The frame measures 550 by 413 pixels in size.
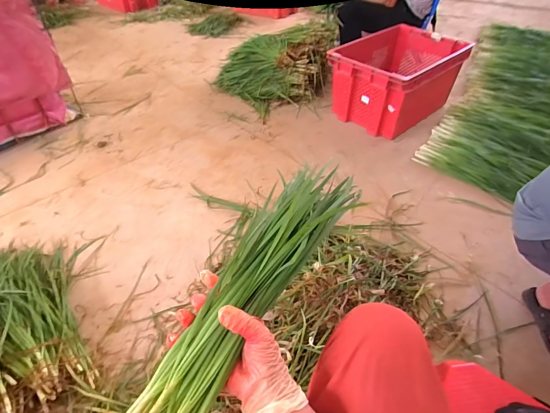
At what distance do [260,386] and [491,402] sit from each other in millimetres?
428

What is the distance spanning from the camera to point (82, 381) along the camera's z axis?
76.3 cm

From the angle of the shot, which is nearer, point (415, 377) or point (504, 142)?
point (415, 377)

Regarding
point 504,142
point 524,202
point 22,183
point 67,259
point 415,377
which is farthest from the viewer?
point 504,142

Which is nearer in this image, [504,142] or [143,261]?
[143,261]

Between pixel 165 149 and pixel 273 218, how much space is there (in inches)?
43.17

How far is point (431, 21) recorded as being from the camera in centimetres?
208.0

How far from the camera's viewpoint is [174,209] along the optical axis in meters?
1.195

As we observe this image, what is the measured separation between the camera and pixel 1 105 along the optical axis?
1318mm

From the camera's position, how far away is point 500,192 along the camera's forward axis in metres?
1.254

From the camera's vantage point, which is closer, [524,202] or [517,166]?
[524,202]

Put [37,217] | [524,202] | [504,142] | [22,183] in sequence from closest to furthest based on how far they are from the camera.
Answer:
1. [524,202]
2. [37,217]
3. [22,183]
4. [504,142]

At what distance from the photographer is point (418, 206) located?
1.274m

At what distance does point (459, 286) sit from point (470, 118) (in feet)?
3.293

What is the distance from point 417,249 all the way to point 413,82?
709mm

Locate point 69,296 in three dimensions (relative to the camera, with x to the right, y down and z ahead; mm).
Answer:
(-576, 253, 929)

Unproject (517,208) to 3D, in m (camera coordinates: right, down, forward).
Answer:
(0.625, 0.005, 0.854)

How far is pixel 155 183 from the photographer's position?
1.286m

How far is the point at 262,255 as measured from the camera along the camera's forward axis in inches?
17.98

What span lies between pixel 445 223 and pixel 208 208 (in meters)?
0.854

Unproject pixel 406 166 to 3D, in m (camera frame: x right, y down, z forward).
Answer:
(0.582, -0.179, 1.461)

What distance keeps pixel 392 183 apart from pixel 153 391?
112.4 cm

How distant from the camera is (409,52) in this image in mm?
1820
